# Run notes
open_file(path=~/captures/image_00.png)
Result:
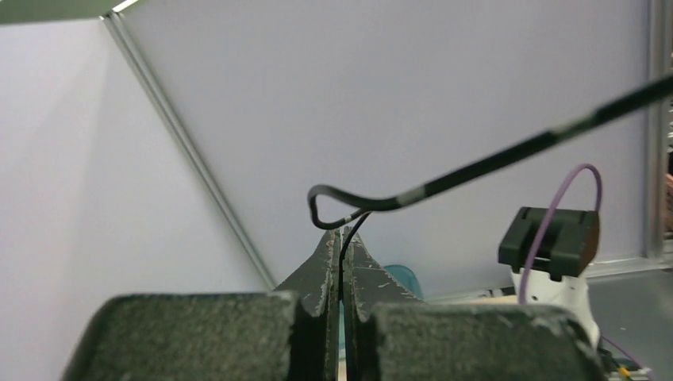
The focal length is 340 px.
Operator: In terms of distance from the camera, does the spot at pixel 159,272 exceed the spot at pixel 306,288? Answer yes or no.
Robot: Yes
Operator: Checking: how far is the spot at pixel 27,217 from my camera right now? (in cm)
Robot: 56.0 cm
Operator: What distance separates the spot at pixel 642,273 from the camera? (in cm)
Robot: 78.4 cm
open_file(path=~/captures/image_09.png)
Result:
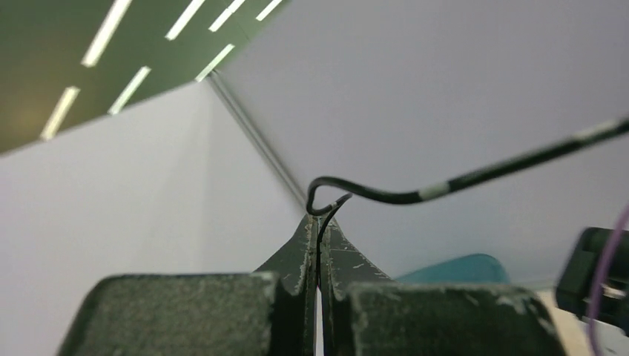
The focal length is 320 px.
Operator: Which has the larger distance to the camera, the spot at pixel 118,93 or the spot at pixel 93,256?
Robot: The spot at pixel 118,93
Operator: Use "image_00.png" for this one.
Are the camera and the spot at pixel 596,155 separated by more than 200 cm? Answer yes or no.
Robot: No
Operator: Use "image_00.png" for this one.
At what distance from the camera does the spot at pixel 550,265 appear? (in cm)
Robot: 41.1 cm
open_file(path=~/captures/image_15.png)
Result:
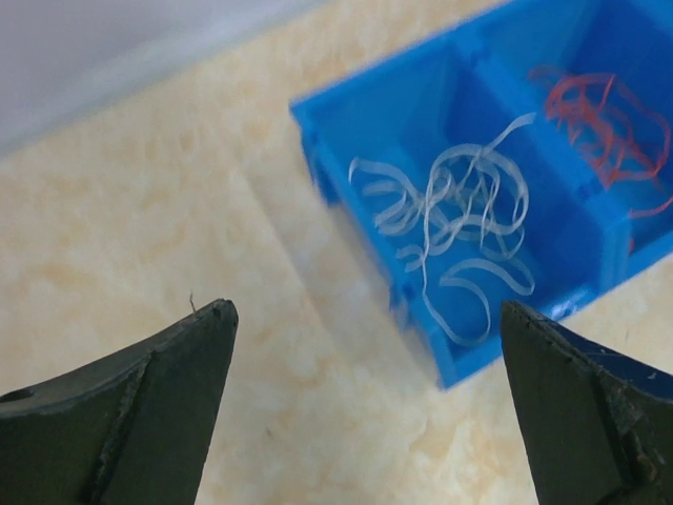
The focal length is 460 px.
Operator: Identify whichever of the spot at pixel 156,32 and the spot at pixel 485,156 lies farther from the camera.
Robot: The spot at pixel 156,32
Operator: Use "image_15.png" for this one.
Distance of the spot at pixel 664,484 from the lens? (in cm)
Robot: 6.3 cm
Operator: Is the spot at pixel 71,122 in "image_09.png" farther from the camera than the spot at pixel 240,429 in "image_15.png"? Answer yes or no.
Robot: Yes
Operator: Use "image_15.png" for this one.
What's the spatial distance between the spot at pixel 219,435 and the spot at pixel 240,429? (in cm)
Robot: 1.7 cm
